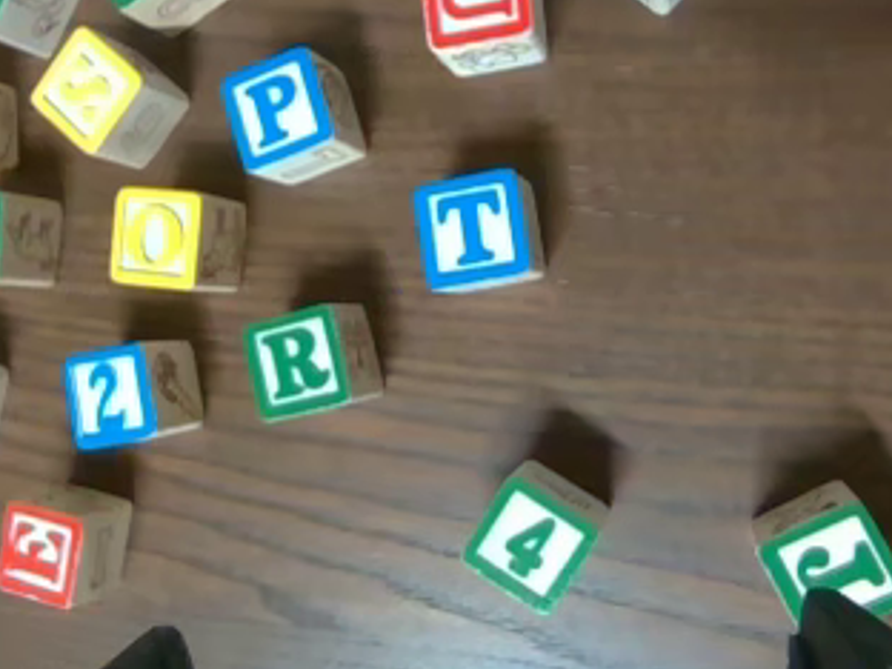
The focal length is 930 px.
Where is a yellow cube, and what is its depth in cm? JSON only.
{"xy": [181, 227], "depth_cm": 28.3}
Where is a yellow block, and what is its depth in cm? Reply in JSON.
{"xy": [87, 90], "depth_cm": 29.0}
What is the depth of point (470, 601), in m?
0.296
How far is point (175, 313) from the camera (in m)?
0.318
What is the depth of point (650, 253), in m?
0.280
